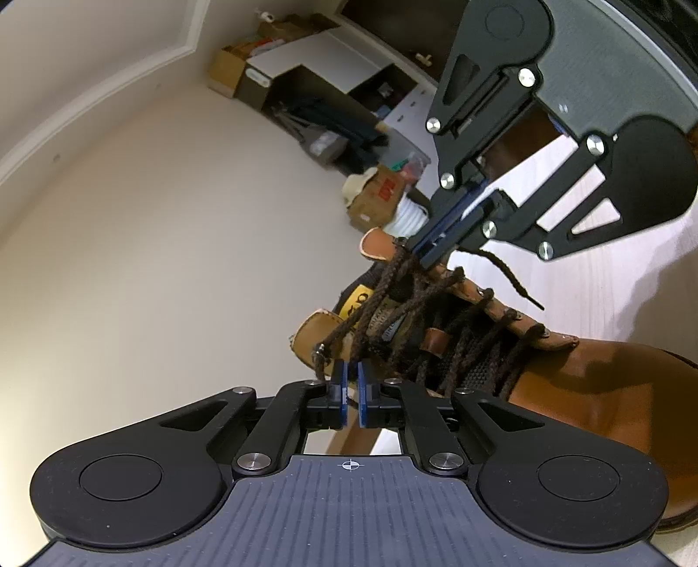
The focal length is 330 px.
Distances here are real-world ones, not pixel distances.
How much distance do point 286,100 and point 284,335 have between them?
1833 mm

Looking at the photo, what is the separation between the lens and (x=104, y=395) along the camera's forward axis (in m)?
1.230

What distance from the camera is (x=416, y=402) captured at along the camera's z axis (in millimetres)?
93

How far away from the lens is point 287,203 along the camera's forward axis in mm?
2101

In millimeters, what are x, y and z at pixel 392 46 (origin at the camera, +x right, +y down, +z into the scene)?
(447, -2586, 2785)

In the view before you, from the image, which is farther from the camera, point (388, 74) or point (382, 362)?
point (388, 74)

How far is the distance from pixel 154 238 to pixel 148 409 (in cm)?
93.6

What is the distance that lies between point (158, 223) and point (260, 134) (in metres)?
1.033

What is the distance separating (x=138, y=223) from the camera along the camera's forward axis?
1571mm

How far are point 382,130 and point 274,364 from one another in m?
1.872

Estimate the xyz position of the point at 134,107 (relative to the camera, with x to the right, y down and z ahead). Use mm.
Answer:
(-1490, -1243, 1623)

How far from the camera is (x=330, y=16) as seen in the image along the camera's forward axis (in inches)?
101.58

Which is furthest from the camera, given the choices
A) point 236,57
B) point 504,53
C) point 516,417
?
point 236,57

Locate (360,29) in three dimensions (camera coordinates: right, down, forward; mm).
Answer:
(110, -2757, 2677)

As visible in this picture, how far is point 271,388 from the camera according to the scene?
170.2 centimetres

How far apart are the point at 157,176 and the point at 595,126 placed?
2.168 meters

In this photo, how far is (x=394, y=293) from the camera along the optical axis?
17.1 cm

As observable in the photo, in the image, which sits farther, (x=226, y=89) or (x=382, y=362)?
(x=226, y=89)

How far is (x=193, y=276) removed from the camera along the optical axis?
1.667 meters

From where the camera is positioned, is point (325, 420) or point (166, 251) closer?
point (325, 420)

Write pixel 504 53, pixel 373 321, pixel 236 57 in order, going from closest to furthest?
pixel 504 53, pixel 373 321, pixel 236 57

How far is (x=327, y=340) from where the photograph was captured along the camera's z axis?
0.575ft

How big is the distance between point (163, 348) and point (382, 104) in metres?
2.933
